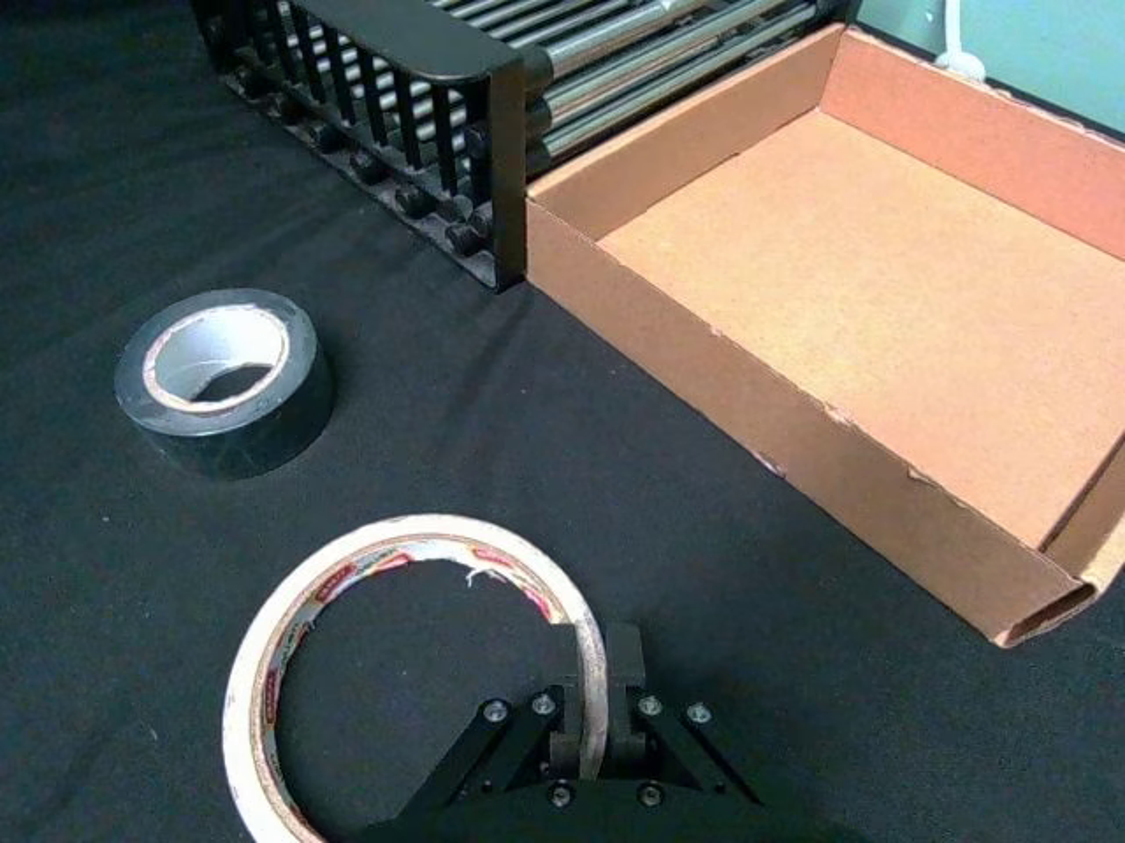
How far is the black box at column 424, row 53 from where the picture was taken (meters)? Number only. 0.195
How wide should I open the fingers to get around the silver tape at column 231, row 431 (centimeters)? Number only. 5.6
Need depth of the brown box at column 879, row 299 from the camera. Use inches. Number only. 10.5
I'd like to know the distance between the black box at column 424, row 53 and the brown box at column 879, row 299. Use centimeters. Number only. 18.5
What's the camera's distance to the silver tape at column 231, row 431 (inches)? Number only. 7.7
